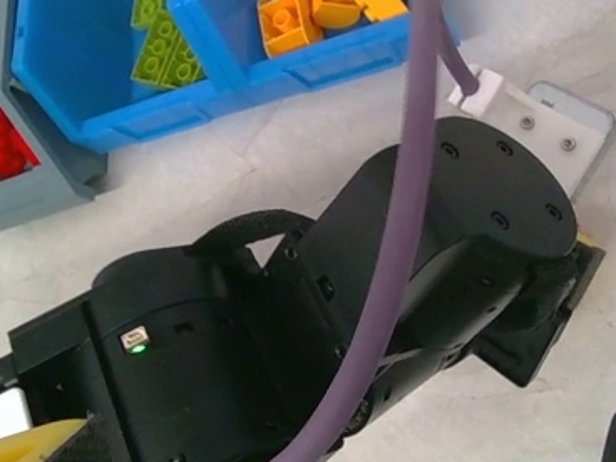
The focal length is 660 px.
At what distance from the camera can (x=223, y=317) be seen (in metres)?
0.204

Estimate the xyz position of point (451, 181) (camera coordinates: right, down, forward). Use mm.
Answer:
(40, -14, 180)

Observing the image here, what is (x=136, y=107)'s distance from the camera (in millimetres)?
486

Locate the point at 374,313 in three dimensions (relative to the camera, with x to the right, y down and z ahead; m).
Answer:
(0.016, 0.020, 0.162)

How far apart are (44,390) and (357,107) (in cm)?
32.0

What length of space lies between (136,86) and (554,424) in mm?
420

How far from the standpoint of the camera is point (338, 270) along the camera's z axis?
0.197 metres

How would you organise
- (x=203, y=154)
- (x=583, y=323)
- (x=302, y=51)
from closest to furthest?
(x=583, y=323) → (x=302, y=51) → (x=203, y=154)

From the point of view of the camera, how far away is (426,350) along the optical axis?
0.718 feet

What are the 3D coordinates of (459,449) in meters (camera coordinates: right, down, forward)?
(0.088, 0.127, 0.383)

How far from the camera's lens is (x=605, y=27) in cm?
39.3

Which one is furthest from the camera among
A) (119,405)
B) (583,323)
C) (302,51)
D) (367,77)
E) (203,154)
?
(203,154)

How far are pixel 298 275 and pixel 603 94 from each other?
0.884 ft

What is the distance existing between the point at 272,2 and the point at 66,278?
0.288 m

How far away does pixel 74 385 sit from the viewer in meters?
0.195

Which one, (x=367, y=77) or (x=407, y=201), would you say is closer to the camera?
(x=407, y=201)

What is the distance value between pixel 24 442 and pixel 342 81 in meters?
0.389

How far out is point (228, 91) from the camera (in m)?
0.451

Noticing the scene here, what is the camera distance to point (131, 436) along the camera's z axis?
18.2 centimetres

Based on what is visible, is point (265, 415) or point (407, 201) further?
point (265, 415)

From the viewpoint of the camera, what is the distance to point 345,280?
0.195 metres

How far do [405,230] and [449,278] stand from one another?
3.4cm
